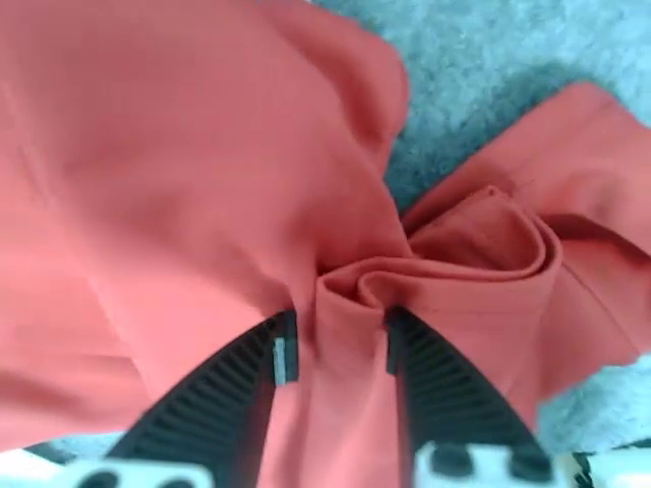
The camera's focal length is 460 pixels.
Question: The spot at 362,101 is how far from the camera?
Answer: 12.3cm

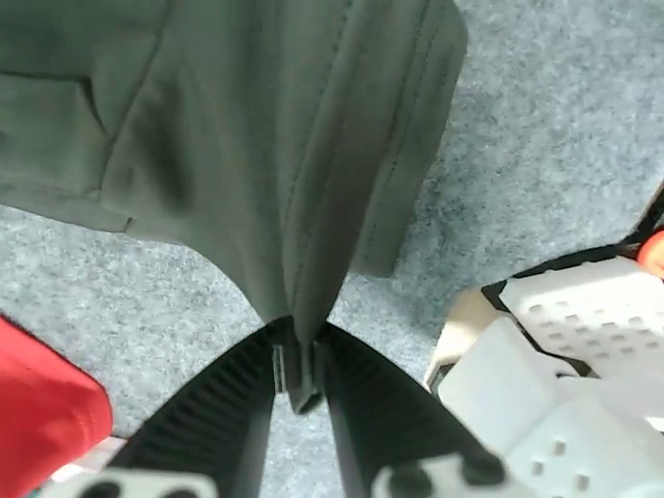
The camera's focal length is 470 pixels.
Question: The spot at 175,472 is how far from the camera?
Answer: 7.8cm

